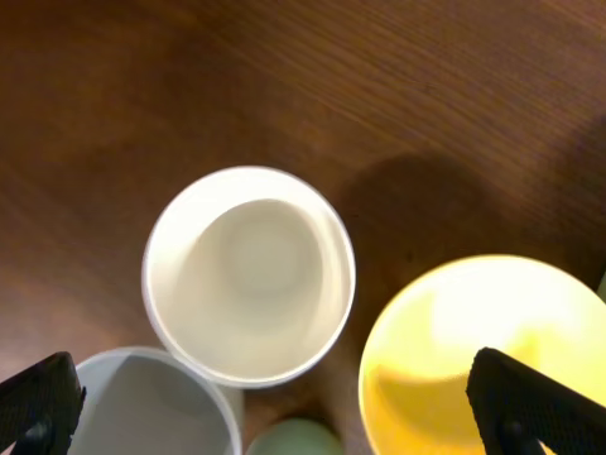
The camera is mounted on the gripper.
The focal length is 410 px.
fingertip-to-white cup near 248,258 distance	0.138 m
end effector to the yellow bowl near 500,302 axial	0.106 m
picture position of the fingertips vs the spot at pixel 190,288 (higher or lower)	lower
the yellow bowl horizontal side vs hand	right
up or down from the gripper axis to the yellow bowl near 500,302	down
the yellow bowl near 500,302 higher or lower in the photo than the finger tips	higher
